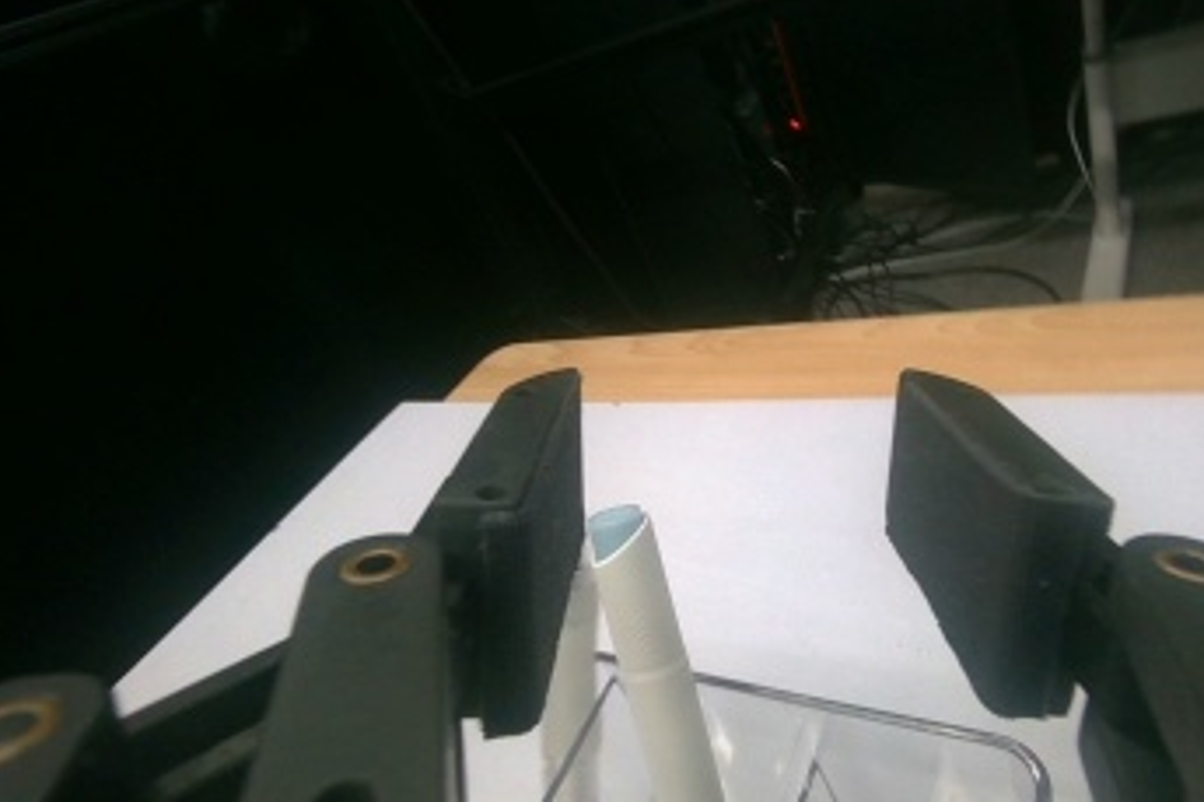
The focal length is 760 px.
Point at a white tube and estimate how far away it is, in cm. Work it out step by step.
Location: (656, 670)
Edges: (621, 667), (685, 649)
Size in the image = √((685 − 621)² + (667 − 649)²) = 66 px
True size ≈ 1.2 cm
Distance = focal length × true size / size in the image = 760 × 1.2 / 66 = 13.8 cm
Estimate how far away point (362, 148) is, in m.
1.114
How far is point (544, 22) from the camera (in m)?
1.372
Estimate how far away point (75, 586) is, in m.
0.768
